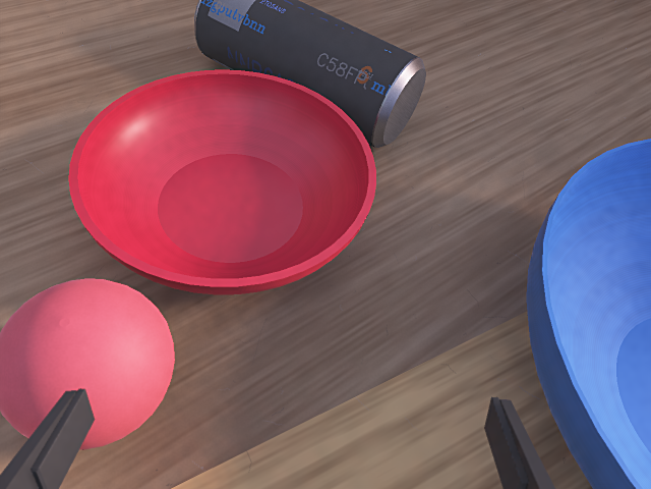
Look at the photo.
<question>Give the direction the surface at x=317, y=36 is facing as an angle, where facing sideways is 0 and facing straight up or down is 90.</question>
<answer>66 degrees.</answer>
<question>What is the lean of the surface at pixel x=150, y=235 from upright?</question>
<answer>60 degrees.</answer>
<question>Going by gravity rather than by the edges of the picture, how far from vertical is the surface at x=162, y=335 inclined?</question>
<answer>22 degrees.</answer>
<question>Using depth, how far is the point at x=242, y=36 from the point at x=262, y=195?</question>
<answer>4 inches.</answer>
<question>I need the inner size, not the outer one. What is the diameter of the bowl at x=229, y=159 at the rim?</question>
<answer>5 inches.</answer>
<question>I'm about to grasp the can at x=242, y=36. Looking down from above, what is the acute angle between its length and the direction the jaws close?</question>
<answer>33 degrees.</answer>
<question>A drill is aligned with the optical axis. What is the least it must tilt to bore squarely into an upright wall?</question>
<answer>53 degrees.</answer>
